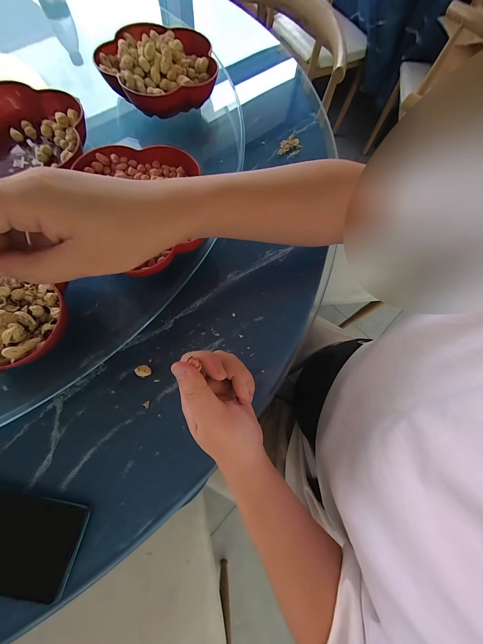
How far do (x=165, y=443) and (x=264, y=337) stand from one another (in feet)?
0.556

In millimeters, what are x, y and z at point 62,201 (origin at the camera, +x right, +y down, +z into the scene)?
(-105, -71, 139)

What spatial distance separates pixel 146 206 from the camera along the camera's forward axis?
0.549 feet

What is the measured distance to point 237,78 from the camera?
204.5cm

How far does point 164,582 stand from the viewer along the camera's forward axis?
0.456 metres

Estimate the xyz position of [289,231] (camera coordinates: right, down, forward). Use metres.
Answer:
(0.052, -0.098, 0.255)

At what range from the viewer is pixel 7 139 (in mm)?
346

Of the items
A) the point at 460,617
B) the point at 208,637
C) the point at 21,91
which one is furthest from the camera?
the point at 208,637

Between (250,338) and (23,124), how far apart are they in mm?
433

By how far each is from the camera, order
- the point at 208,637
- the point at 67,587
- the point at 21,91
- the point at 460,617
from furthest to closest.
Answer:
the point at 208,637 → the point at 21,91 → the point at 67,587 → the point at 460,617

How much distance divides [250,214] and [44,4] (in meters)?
0.915

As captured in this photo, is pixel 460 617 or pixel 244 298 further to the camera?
pixel 244 298

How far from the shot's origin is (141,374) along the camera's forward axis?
27.7 cm

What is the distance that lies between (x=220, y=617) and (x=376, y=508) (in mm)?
518

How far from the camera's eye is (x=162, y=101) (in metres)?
0.344

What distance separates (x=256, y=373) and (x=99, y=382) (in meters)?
0.189

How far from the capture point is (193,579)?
0.463 m

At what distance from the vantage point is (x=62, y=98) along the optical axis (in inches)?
12.47

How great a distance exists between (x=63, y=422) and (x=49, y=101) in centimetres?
42.2

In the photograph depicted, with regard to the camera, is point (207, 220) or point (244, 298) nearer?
point (207, 220)

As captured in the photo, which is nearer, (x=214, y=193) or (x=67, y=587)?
(x=214, y=193)

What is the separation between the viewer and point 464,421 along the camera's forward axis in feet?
0.553

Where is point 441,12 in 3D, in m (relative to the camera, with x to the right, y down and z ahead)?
(0.781, -1.211, 0.922)
